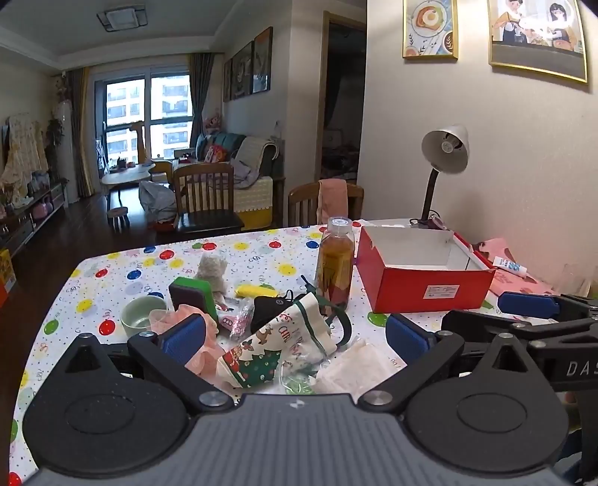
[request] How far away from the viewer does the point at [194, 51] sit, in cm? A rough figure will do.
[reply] 338 cm
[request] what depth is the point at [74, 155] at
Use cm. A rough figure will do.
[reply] 335 cm
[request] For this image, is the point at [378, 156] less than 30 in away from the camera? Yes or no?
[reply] No
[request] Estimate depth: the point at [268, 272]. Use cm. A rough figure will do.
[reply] 67 cm
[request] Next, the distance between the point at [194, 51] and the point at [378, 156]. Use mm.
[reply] 3921 mm
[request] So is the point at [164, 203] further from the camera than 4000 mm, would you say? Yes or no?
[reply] No
